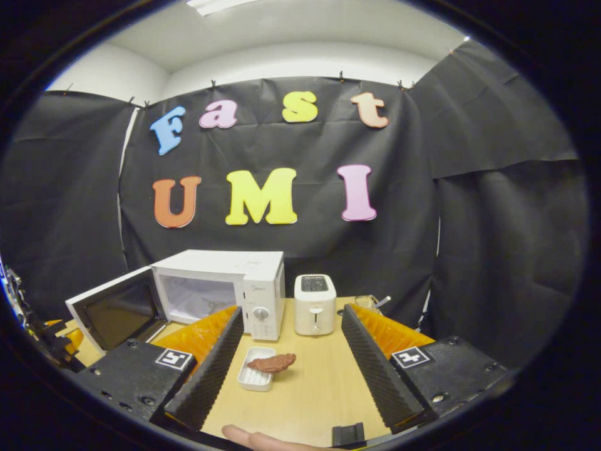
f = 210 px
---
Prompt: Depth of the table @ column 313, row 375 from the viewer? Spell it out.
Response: fourteen inches

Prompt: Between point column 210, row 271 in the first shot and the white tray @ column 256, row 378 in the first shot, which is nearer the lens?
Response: the white tray @ column 256, row 378 in the first shot

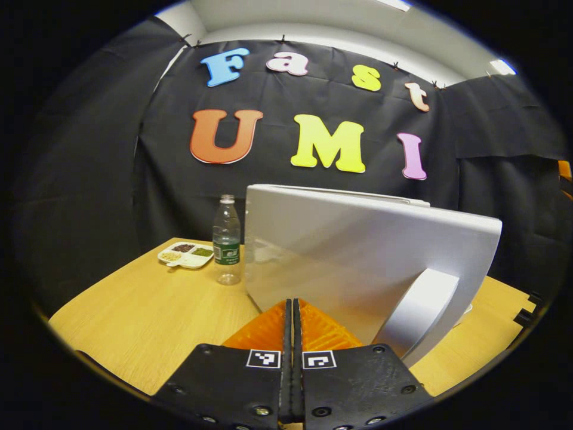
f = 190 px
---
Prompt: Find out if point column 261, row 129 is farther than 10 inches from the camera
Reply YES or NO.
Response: YES

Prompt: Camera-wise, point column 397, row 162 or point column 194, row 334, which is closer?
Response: point column 194, row 334

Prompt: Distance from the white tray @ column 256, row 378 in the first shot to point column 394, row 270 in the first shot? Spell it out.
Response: thirty-three inches

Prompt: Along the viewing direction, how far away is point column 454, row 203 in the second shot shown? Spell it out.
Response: thirty-one inches

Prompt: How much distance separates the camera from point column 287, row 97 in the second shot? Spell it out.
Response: twenty-eight inches

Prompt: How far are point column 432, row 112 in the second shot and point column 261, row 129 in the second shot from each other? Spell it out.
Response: forty-one inches

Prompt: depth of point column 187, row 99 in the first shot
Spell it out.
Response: thirty-five inches

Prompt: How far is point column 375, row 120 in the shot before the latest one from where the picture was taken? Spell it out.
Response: thirty-six inches

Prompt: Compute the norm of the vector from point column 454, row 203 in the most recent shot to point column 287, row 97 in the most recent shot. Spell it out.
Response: forty-four inches

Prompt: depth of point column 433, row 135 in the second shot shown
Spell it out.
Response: thirty inches

